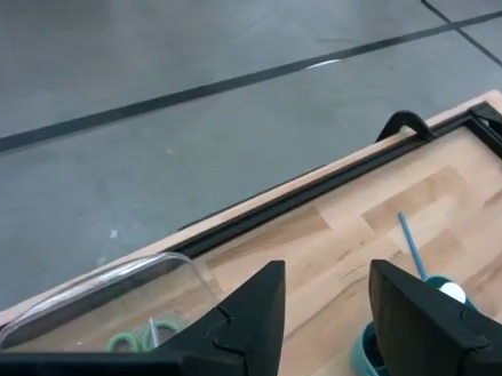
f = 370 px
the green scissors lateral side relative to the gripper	Left.
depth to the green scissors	375 mm.
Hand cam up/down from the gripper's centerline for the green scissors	Down.
